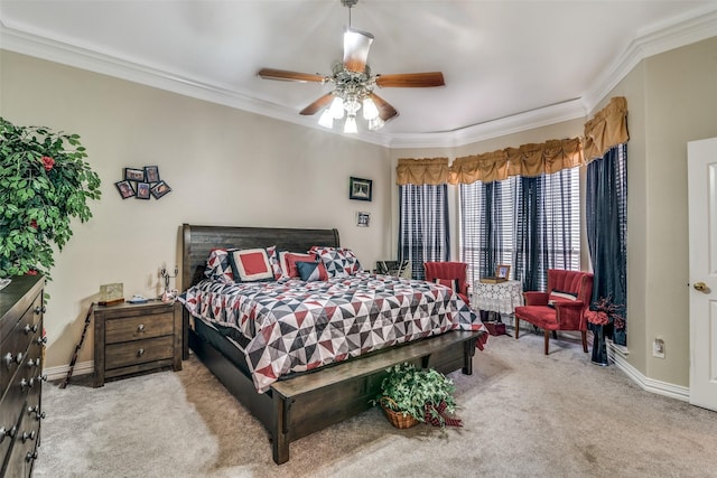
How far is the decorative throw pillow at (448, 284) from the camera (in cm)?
472.3
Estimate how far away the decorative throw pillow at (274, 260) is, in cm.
373.2
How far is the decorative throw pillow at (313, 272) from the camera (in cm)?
366.4
